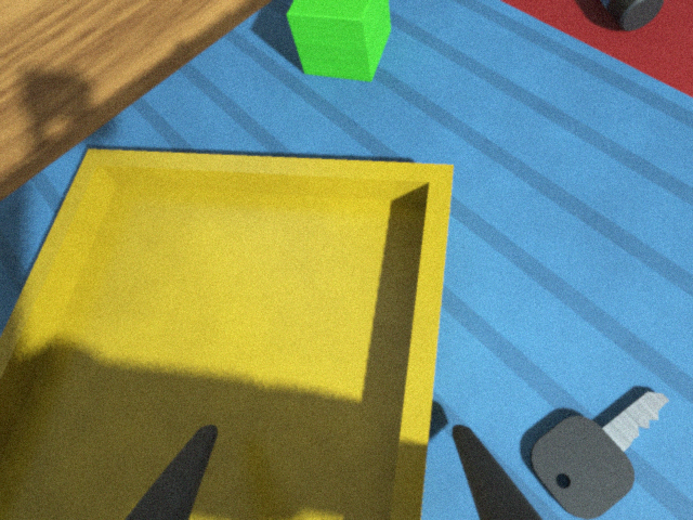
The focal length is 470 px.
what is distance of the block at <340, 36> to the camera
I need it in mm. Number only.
194

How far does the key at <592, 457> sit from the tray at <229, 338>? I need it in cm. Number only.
12.2

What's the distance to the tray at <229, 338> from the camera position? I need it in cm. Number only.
16.9

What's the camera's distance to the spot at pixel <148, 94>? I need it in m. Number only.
0.233

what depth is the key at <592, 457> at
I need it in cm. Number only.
13.5

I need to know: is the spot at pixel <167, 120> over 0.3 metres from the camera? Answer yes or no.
no

